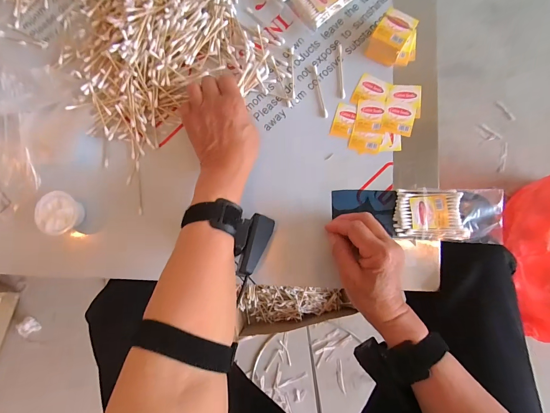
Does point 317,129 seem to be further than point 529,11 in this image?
No

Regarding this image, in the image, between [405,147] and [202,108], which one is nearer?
[202,108]

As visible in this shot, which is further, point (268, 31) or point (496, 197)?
point (268, 31)

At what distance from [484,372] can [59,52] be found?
0.671m

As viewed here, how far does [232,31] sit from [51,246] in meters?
0.381

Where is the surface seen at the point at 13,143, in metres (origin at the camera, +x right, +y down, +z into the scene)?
(-0.352, -0.085, 0.392)

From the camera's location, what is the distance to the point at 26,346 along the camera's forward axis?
2.960ft

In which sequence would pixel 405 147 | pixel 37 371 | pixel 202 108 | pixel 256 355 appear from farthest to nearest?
pixel 37 371 > pixel 256 355 > pixel 405 147 > pixel 202 108

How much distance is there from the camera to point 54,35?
1.347ft

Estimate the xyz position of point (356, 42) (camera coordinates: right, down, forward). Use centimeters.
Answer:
(10.8, -21.9, 38.8)

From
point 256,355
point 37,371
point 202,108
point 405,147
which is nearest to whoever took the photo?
point 202,108

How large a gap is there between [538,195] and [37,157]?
948 millimetres

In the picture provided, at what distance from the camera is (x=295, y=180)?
1.262 feet

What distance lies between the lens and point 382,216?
36.7 cm

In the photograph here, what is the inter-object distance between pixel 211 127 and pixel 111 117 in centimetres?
15.8

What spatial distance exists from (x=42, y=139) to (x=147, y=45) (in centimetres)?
19.0

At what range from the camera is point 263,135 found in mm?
389

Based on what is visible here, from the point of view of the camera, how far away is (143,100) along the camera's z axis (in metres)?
0.384

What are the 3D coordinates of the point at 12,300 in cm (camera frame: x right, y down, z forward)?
(-75.2, 26.9, 83.4)

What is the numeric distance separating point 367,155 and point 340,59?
13.4 cm

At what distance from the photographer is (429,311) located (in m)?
0.377

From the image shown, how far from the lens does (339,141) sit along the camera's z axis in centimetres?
37.9

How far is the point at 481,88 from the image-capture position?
799 millimetres
